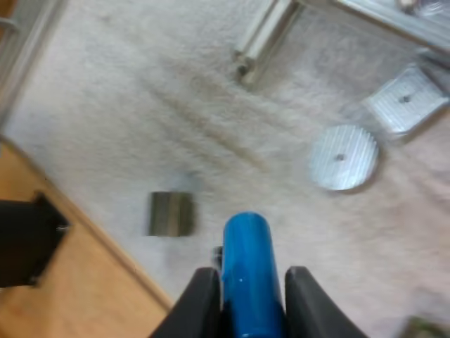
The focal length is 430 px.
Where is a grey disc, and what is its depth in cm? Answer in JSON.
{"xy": [344, 155], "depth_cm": 30.9}
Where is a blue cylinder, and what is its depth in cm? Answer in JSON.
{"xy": [252, 298], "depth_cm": 9.7}
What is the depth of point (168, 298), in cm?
40.9
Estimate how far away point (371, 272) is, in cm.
31.5
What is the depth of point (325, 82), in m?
0.352
